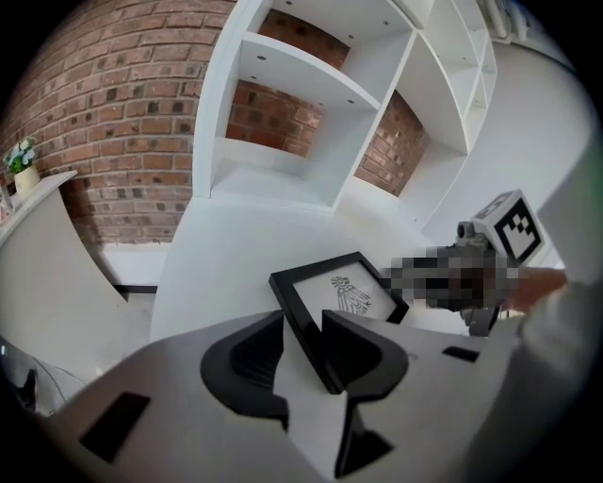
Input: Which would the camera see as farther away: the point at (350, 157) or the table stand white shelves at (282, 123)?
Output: The table stand white shelves at (282, 123).
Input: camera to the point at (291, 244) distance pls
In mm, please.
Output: Roughly 200 mm.
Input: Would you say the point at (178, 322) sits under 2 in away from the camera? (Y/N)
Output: N.
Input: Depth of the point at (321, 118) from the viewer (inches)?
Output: Roughly 14.0 in.
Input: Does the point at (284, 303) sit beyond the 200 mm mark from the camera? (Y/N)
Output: N.
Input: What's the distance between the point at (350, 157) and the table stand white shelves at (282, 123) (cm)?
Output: Roughly 31.7 cm.
